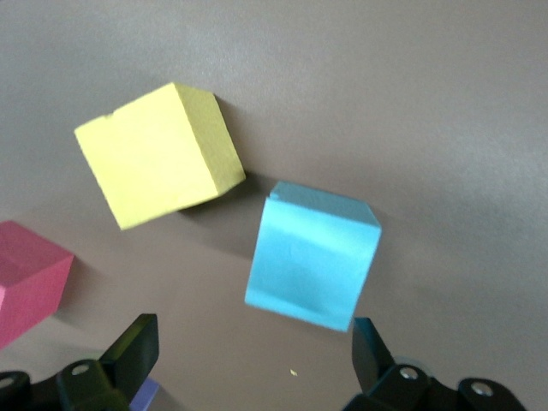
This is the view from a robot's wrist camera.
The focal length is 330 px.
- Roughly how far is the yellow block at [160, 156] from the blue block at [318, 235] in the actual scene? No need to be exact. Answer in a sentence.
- The blue block at [318, 235] lies at a distance from the yellow block at [160, 156] of about 9 cm.
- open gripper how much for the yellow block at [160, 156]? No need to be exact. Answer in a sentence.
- For the yellow block at [160, 156], the width is 8 cm.
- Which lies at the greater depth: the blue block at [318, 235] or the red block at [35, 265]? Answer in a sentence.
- Between the blue block at [318, 235] and the red block at [35, 265], the one lying at greater depth is the red block.
